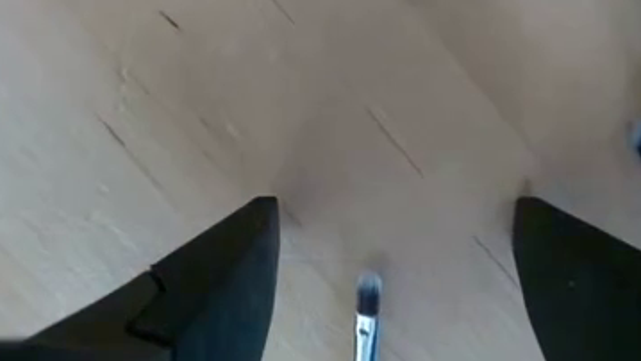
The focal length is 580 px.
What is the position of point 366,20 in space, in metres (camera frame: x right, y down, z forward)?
(0.008, -0.027, 0.094)

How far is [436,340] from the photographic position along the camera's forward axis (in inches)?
4.59

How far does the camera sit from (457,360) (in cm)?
11.8

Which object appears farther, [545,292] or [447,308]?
[447,308]

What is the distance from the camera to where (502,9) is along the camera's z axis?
9.1cm

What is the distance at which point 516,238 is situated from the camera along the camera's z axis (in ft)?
0.34

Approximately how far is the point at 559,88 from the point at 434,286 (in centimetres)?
4.4

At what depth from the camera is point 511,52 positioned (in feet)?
0.30

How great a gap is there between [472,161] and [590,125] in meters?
0.02

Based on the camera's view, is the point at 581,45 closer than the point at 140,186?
Yes

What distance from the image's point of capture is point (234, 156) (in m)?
0.11

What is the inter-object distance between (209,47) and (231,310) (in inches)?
1.78

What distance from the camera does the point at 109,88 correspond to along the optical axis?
0.343ft

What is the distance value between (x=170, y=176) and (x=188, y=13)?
0.100 feet

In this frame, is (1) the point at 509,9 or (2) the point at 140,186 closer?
(1) the point at 509,9

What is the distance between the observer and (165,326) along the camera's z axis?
6.4cm

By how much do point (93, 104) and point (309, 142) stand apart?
0.131ft

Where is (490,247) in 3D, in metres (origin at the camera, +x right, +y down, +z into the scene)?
(0.031, 0.012, 0.107)

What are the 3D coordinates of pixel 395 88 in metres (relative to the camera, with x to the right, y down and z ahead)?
(0.013, -0.016, 0.098)

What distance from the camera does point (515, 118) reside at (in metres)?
0.10
